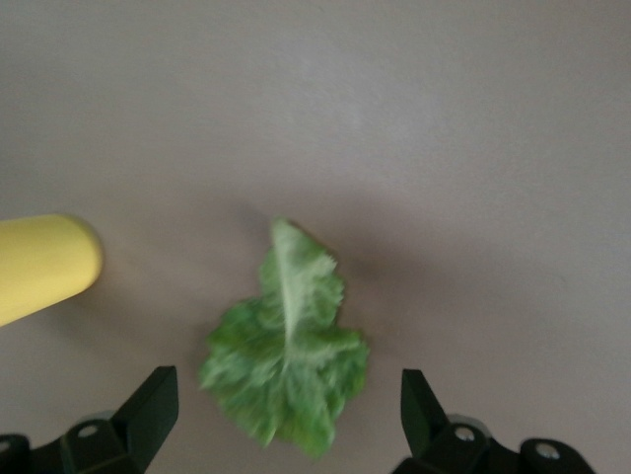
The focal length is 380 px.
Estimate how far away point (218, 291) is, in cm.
28.0
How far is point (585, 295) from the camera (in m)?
0.251
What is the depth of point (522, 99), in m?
0.235
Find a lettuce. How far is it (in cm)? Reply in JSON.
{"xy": [286, 370], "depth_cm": 26.6}
